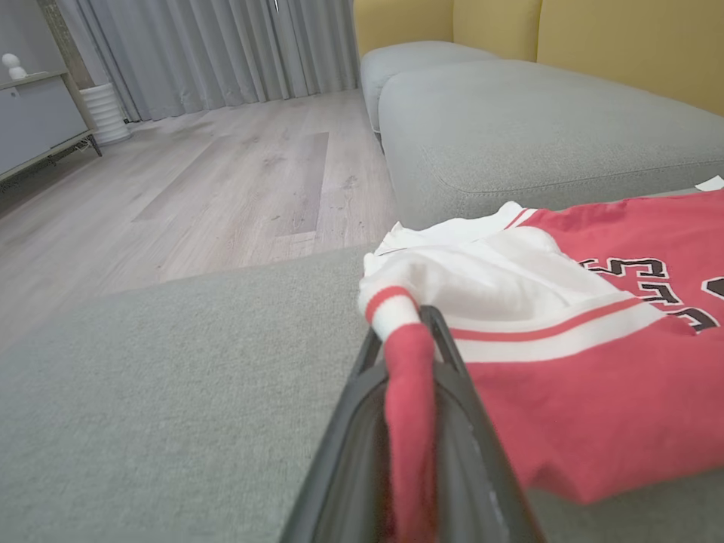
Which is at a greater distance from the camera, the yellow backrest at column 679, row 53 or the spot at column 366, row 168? spot at column 366, row 168
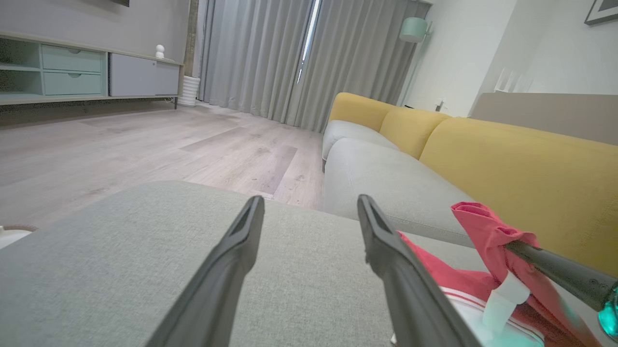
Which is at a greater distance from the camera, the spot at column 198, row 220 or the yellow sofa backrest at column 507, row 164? yellow sofa backrest at column 507, row 164
